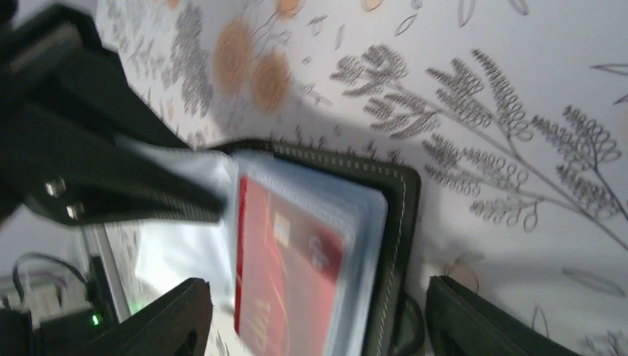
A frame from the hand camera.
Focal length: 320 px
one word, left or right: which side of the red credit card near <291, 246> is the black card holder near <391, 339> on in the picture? right
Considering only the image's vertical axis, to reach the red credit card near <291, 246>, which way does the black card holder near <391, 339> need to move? up
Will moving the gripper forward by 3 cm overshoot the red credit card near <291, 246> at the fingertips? Yes.
